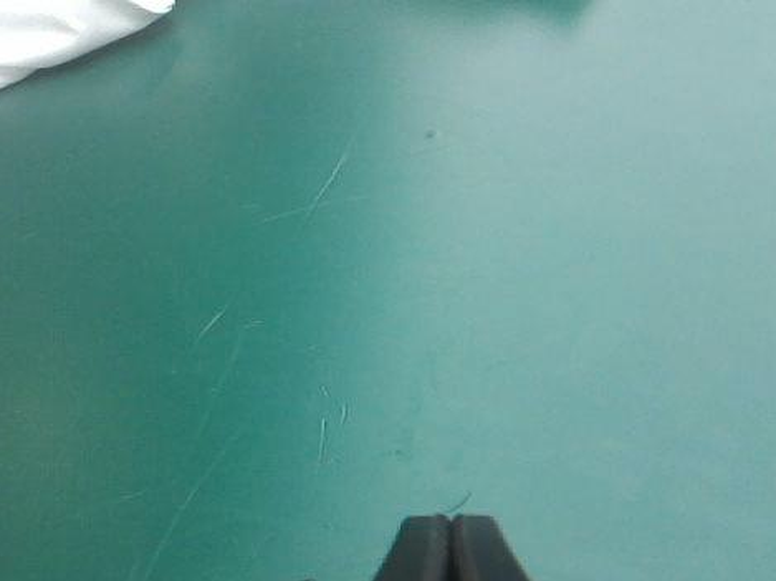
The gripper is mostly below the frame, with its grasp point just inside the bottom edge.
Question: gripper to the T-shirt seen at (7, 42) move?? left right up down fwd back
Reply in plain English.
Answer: Move 179 millimeters to the left, 75 millimeters up and 261 millimeters forward.

